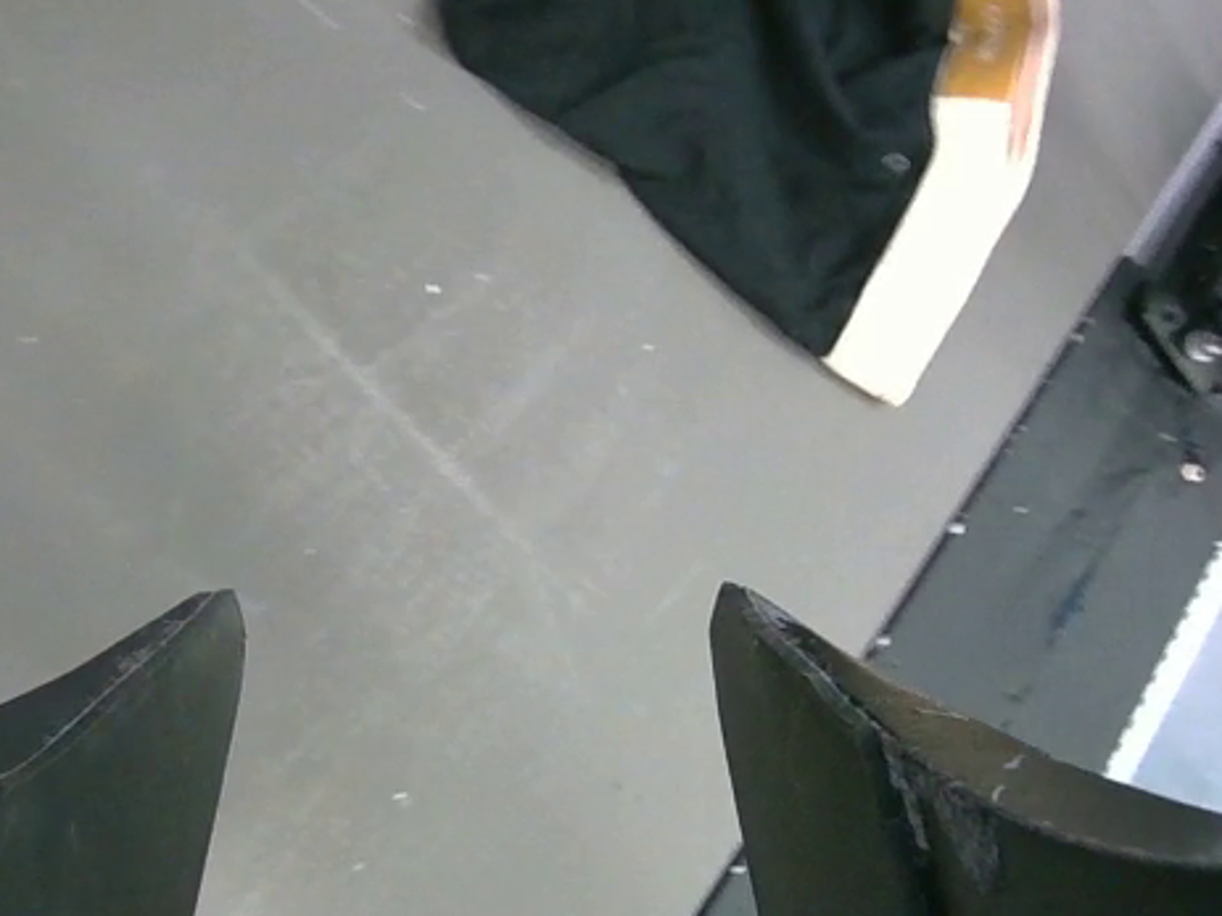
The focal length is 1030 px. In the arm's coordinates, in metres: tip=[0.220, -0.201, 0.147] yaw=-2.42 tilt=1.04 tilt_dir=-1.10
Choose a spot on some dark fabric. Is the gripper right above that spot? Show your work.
Dark fabric: pixel (724, 19)
Spot straight below the gripper: (281, 611)
Gap right in the picture ≈ 0.139 m
Gap up in the picture ≈ 0.191 m
Picture right, in the arm's axes = (cos(yaw), sin(yaw)) = (cos(-2.42), sin(-2.42)) = (-0.751, -0.661)
Picture up, in the arm's axes = (-sin(yaw), cos(yaw)) = (0.661, -0.751)
Move = gap right × picture right + gap up × picture up = 0.139 × (-0.751, -0.661) + 0.191 × (0.661, -0.751) = (0.022, -0.235) m
Target = tip + move = (0.220, -0.201) + (0.022, -0.235) = (0.242, -0.436) m
Length of the move = √(0.022² + (-0.235)²) = 0.236 m
Lined up (within 0.02 m)? 0.236 ≥ 0.02, so no
